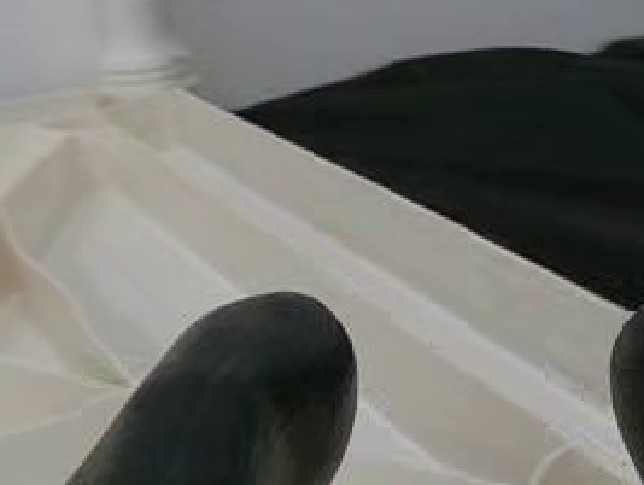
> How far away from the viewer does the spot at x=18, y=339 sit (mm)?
330 mm
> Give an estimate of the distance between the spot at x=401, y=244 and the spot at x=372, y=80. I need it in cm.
31.2 cm
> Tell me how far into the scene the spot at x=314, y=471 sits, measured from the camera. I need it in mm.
92 mm
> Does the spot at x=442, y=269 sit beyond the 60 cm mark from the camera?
nope
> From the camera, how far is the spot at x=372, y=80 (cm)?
64.5 cm
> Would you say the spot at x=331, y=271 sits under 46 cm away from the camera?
yep
